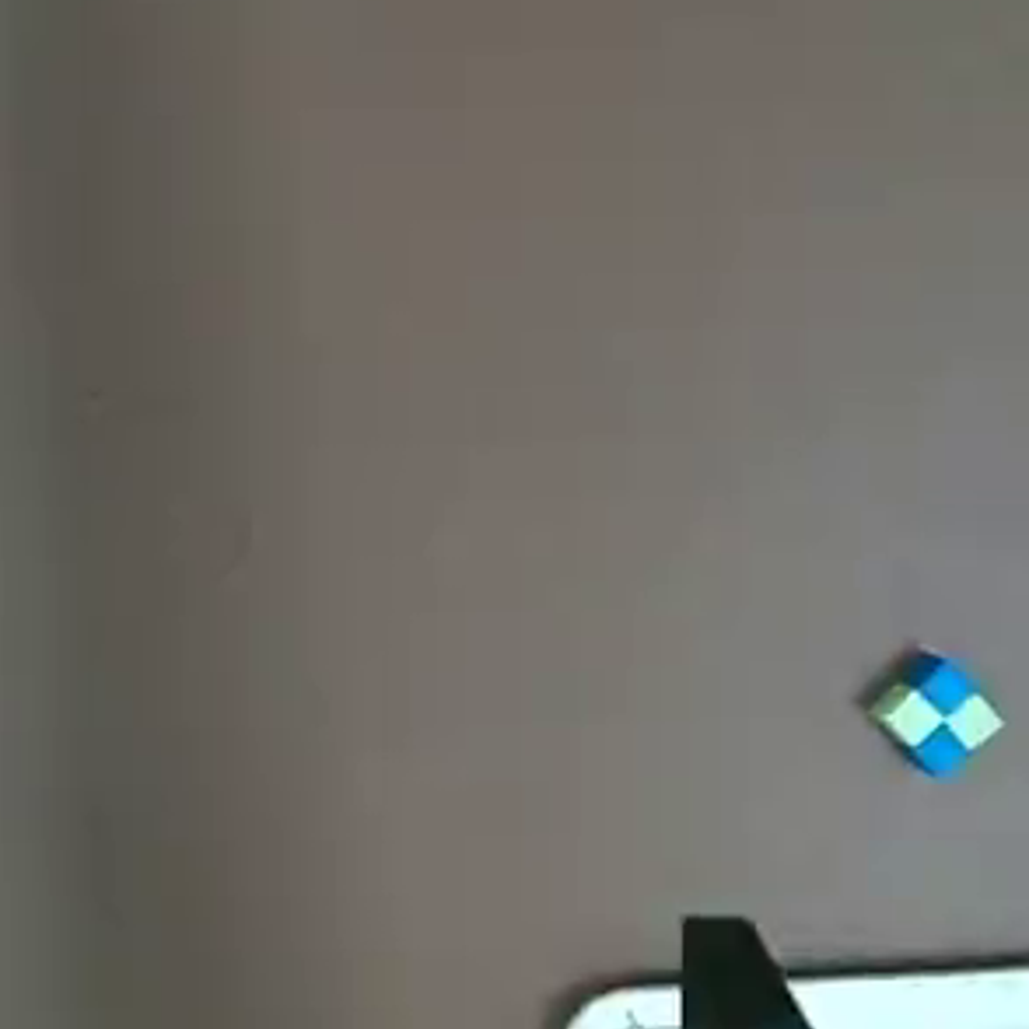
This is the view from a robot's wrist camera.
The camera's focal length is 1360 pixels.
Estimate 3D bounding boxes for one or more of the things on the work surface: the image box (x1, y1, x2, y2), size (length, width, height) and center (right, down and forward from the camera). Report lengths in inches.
- blue green checkered cube: [872, 651, 1004, 777], [1.8, 1.8, 0.7], [7.6, 3.6, 26.1] in

